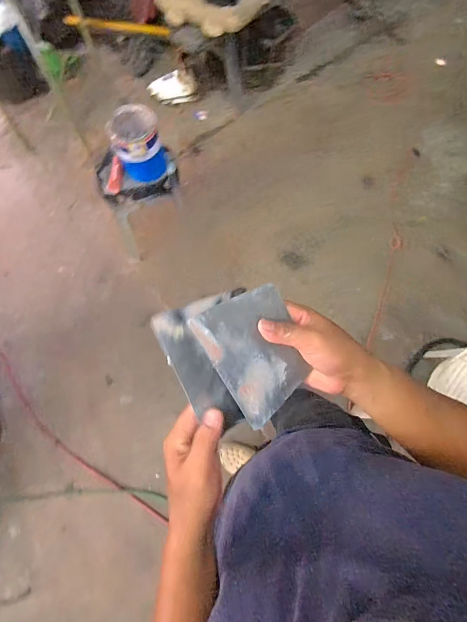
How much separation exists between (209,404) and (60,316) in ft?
4.956

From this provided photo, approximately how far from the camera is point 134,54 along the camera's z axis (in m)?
2.165

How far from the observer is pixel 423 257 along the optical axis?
1.767 metres

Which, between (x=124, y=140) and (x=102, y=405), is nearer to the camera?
(x=124, y=140)

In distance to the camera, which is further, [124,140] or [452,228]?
[452,228]

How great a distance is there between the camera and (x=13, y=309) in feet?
5.355

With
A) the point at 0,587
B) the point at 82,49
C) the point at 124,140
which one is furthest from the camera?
the point at 82,49

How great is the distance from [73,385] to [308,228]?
1.474 m

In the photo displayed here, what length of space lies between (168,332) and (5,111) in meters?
2.221

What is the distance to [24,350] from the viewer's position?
1545mm

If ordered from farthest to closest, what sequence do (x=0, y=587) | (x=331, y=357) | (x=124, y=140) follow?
1. (x=0, y=587)
2. (x=124, y=140)
3. (x=331, y=357)

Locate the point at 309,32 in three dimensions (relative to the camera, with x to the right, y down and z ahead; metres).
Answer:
(0.482, -1.763, 2.111)

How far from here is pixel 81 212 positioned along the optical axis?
5.883 feet

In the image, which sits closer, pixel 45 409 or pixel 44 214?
pixel 45 409

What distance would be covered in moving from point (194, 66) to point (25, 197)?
1201mm

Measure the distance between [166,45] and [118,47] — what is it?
0.325 metres

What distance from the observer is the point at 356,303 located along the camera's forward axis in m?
1.803

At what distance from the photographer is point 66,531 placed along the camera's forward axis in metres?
1.373

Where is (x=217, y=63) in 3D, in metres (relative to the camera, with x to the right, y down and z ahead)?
(-0.091, -1.395, 1.881)

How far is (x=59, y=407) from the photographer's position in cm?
154.2

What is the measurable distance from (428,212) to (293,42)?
139.7 centimetres

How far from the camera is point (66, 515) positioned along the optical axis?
1.390 metres

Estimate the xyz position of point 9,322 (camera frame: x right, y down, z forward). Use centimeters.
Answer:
(-107.4, 5.3, 160.2)
